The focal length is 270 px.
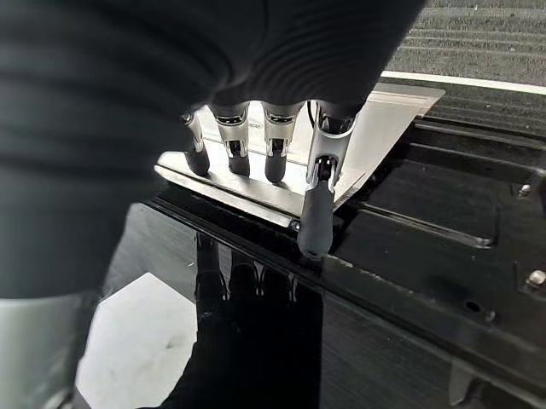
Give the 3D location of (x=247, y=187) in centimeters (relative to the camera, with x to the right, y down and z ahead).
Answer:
(-0.9, -2.0, 16.4)

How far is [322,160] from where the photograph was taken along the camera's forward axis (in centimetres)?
11.3

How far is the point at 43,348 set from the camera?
0.046 metres

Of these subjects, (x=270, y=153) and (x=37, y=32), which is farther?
(x=270, y=153)

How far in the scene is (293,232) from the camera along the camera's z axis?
5.21 inches

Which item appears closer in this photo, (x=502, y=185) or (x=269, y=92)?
(x=269, y=92)

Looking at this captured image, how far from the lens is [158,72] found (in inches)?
1.71

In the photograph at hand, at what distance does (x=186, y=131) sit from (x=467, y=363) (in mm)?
110

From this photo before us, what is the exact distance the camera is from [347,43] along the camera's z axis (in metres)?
0.061

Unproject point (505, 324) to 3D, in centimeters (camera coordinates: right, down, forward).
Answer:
(8.6, 3.7, 9.5)

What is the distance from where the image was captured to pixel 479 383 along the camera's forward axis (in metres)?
0.085

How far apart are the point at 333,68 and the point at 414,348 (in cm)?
10.1

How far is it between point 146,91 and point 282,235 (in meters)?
0.098

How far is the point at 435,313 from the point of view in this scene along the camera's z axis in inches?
3.97

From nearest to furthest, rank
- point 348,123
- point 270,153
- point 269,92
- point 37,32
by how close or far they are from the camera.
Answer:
point 37,32
point 269,92
point 348,123
point 270,153

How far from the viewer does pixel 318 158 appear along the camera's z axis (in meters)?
0.114

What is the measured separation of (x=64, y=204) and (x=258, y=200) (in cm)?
11.0

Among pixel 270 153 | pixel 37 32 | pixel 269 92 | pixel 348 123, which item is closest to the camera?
pixel 37 32

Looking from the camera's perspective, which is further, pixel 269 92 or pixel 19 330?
pixel 269 92

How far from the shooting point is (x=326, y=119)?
9.7 cm

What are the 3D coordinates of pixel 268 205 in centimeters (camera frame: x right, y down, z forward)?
(0.3, -0.7, 15.0)

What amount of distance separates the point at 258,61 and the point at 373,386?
0.128 meters

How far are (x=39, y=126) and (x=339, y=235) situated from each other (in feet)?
0.412
